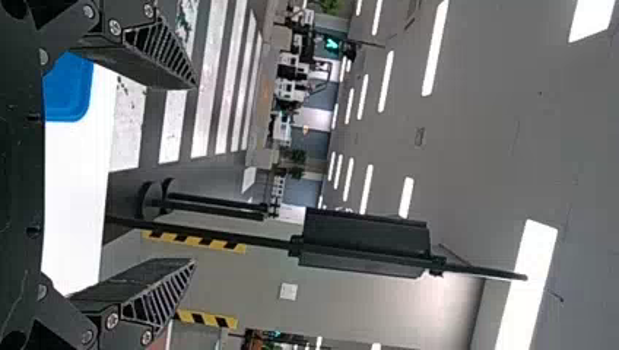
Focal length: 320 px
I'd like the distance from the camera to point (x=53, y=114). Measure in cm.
31.0

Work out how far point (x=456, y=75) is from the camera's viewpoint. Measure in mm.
3349

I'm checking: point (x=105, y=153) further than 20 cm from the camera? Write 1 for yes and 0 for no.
1

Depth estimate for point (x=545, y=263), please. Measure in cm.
186.0

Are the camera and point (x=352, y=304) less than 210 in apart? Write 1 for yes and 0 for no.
1

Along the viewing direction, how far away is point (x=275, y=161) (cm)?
676.9

